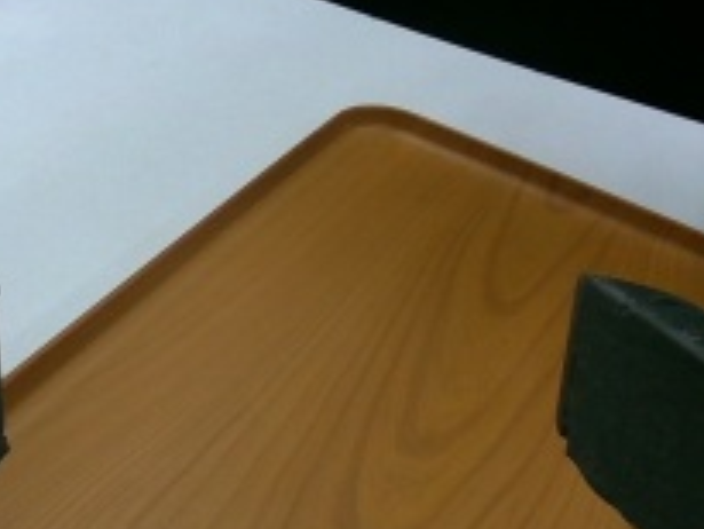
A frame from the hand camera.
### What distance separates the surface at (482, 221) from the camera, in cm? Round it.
I'd estimate 38 cm.

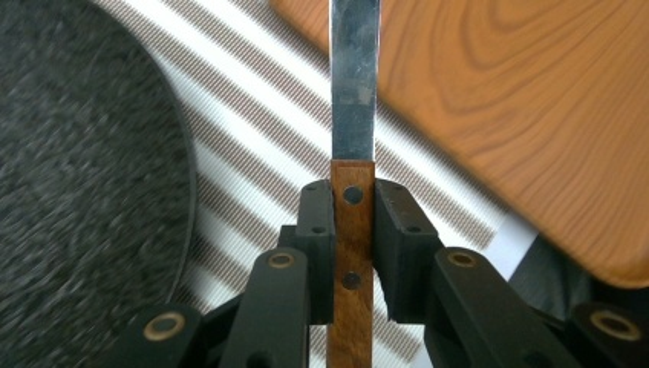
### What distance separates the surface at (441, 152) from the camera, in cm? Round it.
I'd estimate 17 cm.

